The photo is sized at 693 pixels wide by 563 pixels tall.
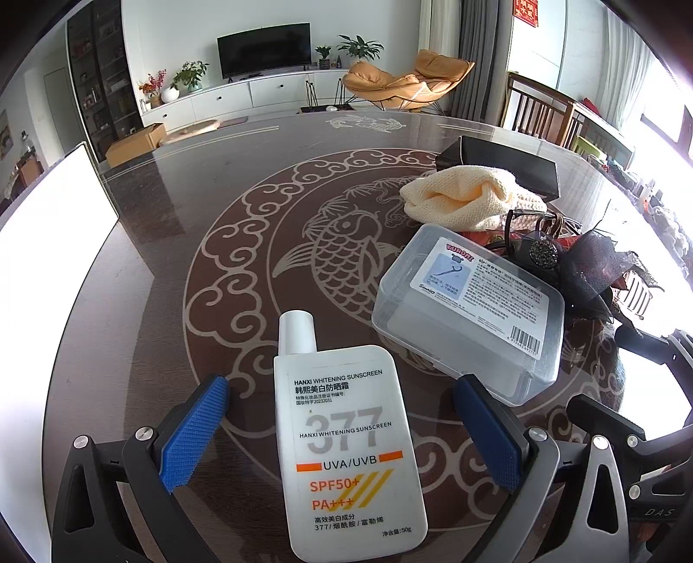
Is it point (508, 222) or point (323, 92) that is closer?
point (508, 222)

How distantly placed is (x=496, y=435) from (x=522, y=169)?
19.3 centimetres

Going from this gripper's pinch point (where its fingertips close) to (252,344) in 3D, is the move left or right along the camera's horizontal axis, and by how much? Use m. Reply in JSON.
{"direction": "left", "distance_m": 0.043}

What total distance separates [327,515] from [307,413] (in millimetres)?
39

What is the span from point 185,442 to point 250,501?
4.1 cm

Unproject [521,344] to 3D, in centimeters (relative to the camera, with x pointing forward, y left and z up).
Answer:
(9.0, -7.4, -1.8)

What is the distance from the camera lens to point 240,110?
1.945 metres

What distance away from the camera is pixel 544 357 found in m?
0.085

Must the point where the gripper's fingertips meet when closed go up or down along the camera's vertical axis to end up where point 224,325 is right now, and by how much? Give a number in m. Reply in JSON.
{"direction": "up", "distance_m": 0.022}

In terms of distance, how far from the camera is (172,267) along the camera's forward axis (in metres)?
0.159

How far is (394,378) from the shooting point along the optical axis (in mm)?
99

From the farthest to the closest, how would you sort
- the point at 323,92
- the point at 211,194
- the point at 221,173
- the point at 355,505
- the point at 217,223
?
1. the point at 323,92
2. the point at 221,173
3. the point at 211,194
4. the point at 217,223
5. the point at 355,505

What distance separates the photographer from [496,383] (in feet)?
0.321

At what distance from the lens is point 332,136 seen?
29.0cm

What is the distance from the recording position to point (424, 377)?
117 mm

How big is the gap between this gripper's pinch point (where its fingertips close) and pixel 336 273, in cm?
5.6

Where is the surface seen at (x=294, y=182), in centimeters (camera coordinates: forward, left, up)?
(21.7, 4.0, 10.4)

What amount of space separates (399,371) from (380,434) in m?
0.038

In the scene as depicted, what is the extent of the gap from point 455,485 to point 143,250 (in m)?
0.257

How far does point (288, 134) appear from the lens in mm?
301

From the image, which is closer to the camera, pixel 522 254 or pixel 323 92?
pixel 522 254

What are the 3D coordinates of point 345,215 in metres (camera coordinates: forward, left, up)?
(0.186, -0.004, 0.061)

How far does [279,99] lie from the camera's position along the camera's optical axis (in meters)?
1.937

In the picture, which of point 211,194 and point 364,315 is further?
point 211,194

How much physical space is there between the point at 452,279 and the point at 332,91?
2679 mm

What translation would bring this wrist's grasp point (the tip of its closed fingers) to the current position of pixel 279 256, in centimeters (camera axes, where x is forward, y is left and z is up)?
(3.2, 3.8, 6.3)

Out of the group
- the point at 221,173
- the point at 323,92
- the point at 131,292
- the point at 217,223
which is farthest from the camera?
the point at 323,92
